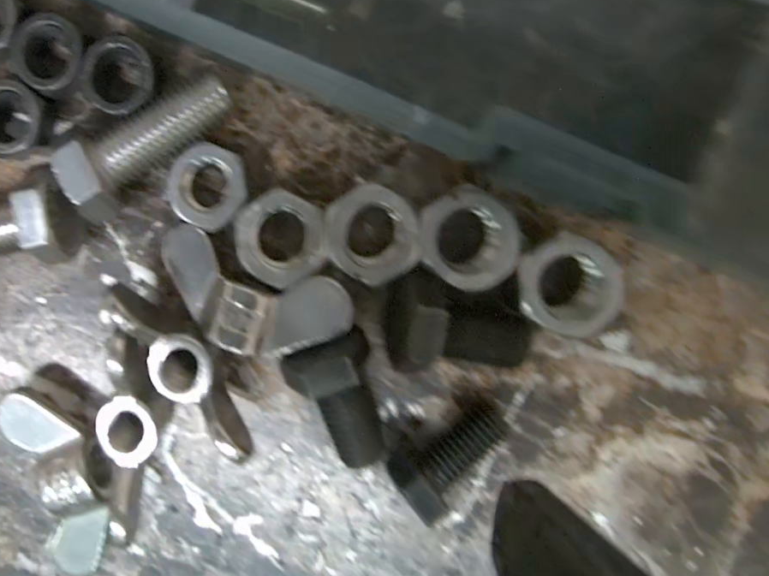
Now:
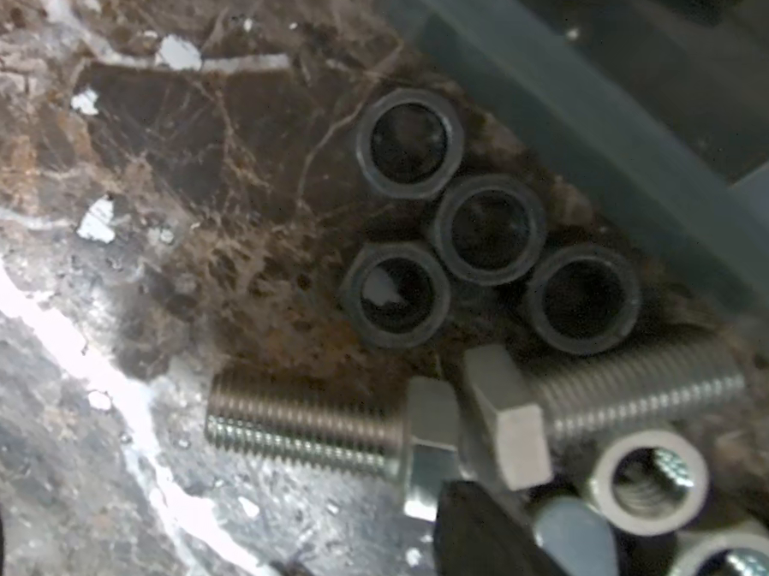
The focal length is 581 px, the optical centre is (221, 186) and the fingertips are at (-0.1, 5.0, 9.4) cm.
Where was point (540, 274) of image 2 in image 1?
[86, 68]
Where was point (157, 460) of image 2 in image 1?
out of view
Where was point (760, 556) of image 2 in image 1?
[290, 209]
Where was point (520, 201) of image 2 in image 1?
[57, 25]
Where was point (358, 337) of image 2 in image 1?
[19, 167]
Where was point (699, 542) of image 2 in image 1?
[242, 215]
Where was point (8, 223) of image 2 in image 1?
out of view
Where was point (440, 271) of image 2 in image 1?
[28, 93]
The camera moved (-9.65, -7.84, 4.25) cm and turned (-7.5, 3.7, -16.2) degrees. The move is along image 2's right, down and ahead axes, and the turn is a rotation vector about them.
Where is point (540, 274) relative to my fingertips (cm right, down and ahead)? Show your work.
Match in image 1: (86, 68)
Lens distortion: small
Without the rotation = (86, 68) rotated by (7.5, -3.7, 16.2) degrees = (92, -56)
Disparity in x = 92 − 540 = -448 px
Pixels from centre = 92 − 221 = -129 px
Depth = (focal length × move right − pixels from centre × move ahead) / disparity = (581 × (-9.65) − (-129) × 4.25) / (-448) = (-5606.65 − (-548.25)) / (-448) = -5058.4 / (-448) = 11.3 cm
Right of the camera = (x − centre x) × depth / focal length = (540 − 221) × 11.3 / 581 = 6.2 cm
Down from the camera = (y − centre y) × depth / focal length = (274 − 186) × 11.3 / 581 = 1.7 cm
Offset = (right, down, depth) − fingertips = (6.2, 1.7, 11.3) − (-0.1, 5.0, 9.4) = (6.3, -3.3, 1.9) cm
If I closed now, would that point be between the fingertips? no
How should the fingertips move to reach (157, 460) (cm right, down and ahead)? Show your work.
Match in image 1: out of view, so can't triangulate
Depth ≈ 13.7 cm
Right of the camera ≈ -1.5 cm
Down from the camera ≈ 6.1 cm
Offset = (right, down, depth) − fingertips = (-1.5, 6.1, 13.7) − (-0.1, 5.0, 9.4) = (-1.4, 1.1, 4.3) cm
If I closed now, would that point be between the fingertips? no
